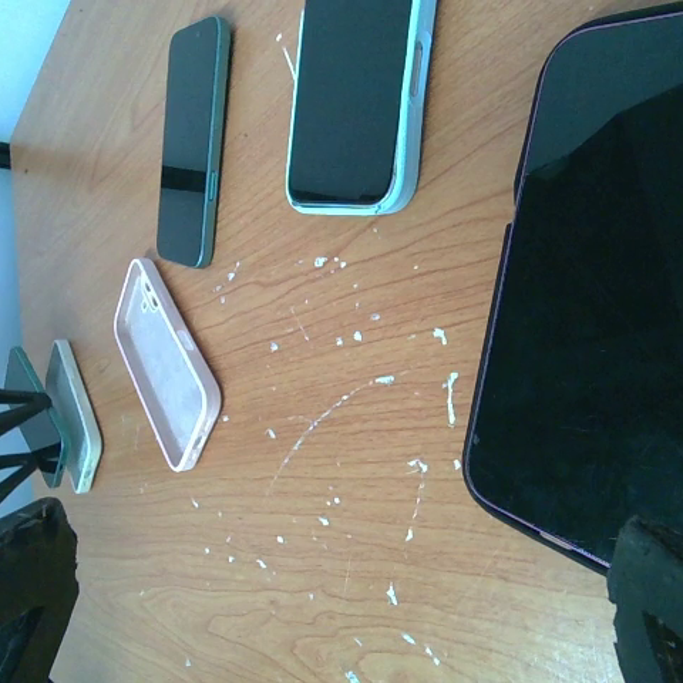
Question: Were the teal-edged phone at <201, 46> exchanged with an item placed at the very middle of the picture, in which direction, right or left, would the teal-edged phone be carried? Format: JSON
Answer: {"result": "right"}

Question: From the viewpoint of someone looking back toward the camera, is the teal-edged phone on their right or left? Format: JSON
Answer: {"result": "right"}

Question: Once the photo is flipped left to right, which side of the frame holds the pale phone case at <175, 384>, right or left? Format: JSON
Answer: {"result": "right"}

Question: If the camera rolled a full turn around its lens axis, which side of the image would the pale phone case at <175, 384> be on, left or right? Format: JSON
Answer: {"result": "left"}

